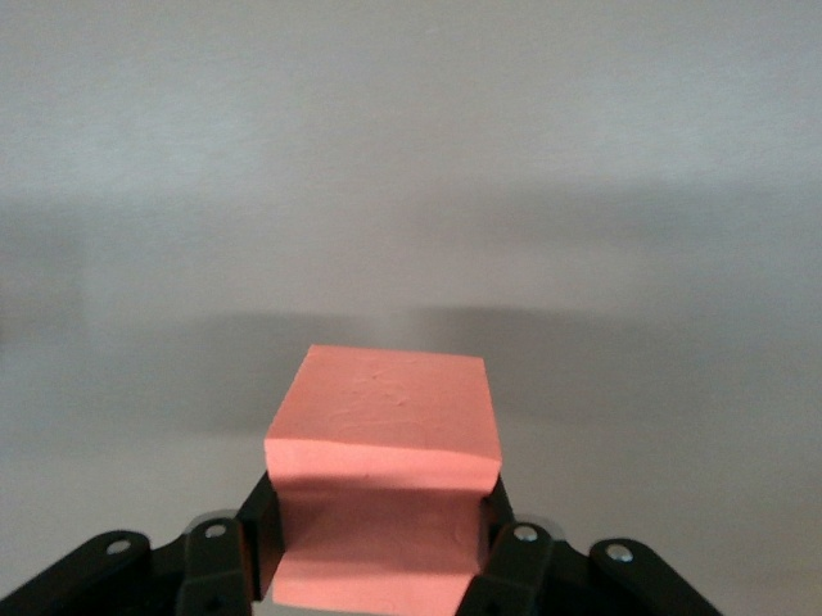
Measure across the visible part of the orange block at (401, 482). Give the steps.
Real span ≈ 5.9 cm
Edges: (269, 473), (489, 489)
Span in the image = sqrt((489 - 269)^2 + (489 - 473)^2) = 221 px
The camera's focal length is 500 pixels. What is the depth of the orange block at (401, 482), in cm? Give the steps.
Distance = focal length * real span / span in the image = 500 * 5.9 / 221 = 13.3 cm
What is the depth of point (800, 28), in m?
0.247
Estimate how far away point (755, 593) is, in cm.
33.7
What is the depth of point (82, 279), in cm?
27.5
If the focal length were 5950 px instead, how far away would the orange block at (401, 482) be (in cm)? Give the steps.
Distance = focal length * real span / span in the image = 5950 * 5.9 / 221 = 158.8 cm
